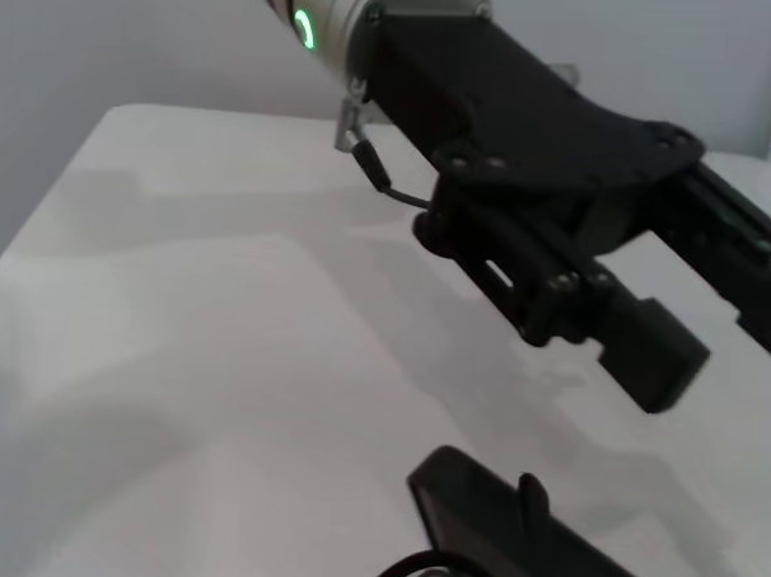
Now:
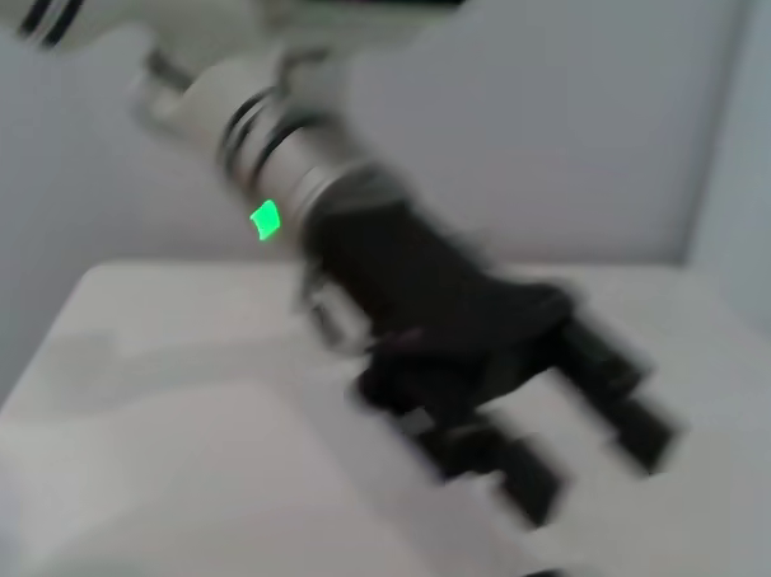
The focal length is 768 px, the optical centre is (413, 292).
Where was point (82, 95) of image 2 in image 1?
out of view
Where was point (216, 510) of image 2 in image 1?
[243, 366]
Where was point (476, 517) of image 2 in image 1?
[533, 402]
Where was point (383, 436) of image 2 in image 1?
[430, 307]
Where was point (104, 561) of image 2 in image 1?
[115, 409]
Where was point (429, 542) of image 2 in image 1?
[479, 423]
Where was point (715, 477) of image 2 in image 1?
out of view
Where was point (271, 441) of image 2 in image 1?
[306, 301]
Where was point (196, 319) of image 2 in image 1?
[227, 166]
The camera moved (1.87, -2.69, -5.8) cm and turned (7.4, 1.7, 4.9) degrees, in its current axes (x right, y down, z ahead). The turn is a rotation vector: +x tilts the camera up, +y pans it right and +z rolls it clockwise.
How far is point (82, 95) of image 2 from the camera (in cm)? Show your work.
Same point in image 1: out of view, so can't triangulate
Depth by eye ≈ 67.1 cm
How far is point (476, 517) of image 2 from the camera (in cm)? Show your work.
Same point in image 1: (533, 402)
Lens distortion: small
With the camera's turn undone = (533, 402) rotated by (-7.4, -1.7, -4.9) degrees = (526, 495)
Parallax in x = 526 - 476 = 50 px
Pixels from centre = 526 - 413 = 113 px
Depth = (focal length * move right - pixels from centre * move ahead) / parallax = (768 * 1.87 - 113 * (-5.8)) / 50 = (1436.16 - (-655.4)) / 50 = 2091.56 / 50 = 41.8 cm
